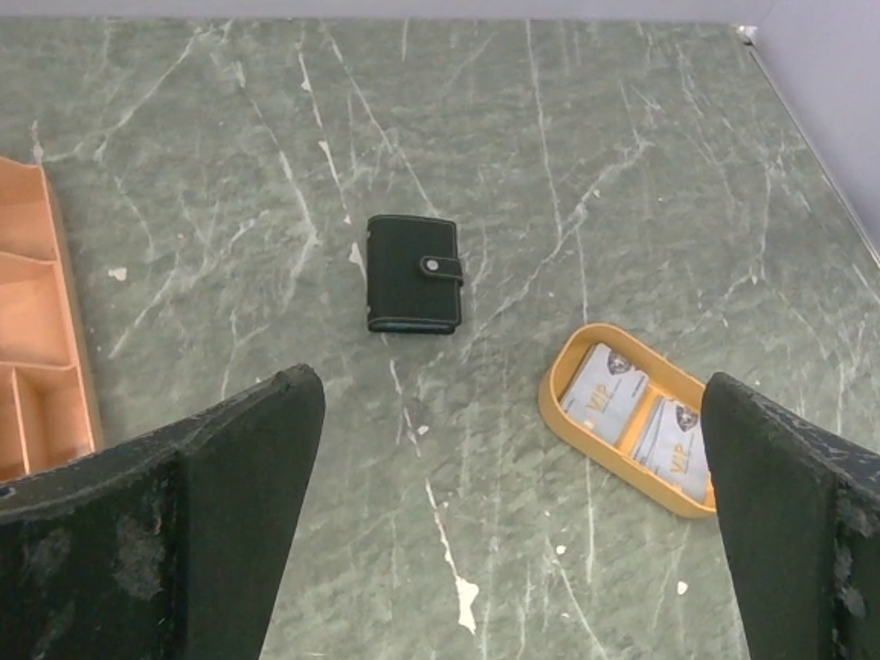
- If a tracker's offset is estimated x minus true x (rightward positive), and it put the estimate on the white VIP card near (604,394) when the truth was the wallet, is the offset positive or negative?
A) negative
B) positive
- B) positive
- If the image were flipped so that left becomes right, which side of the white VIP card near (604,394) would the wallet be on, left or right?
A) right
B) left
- A) right
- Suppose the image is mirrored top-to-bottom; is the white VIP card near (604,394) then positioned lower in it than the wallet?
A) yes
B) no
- B) no
